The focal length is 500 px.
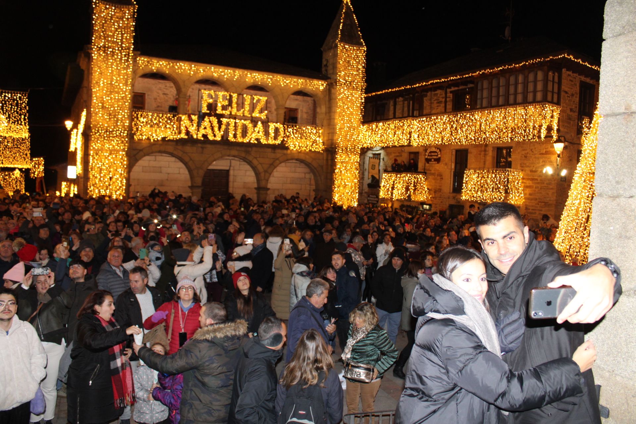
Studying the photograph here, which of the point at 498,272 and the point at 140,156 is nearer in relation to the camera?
the point at 498,272

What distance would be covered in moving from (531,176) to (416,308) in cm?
2105

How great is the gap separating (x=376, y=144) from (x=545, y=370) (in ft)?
85.3

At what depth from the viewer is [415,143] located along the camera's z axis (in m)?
25.4

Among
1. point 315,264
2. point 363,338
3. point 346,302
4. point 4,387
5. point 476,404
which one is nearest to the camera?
point 476,404

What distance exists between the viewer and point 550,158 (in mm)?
20500

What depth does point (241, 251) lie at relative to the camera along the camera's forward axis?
8672 millimetres

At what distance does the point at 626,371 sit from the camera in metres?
2.41

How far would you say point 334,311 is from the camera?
7035 mm

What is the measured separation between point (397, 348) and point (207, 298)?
3305mm

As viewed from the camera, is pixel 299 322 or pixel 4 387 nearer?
pixel 4 387

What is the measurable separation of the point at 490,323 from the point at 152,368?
306cm

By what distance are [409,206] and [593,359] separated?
24610 millimetres

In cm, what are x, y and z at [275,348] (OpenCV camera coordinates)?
(-34, 109, 395)

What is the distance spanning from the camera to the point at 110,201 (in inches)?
641

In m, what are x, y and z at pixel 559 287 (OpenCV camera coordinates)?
(0.80, 0.25, 1.64)

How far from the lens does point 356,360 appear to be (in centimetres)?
505

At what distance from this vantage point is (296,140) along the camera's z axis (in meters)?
26.7

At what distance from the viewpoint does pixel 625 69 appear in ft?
8.24

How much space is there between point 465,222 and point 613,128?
43.3 ft

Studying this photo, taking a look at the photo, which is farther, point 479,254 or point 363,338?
point 363,338

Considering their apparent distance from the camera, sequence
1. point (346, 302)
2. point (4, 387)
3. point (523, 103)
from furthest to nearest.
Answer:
point (523, 103), point (346, 302), point (4, 387)

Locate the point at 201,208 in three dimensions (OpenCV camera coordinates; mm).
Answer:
(-4013, -108, 17016)
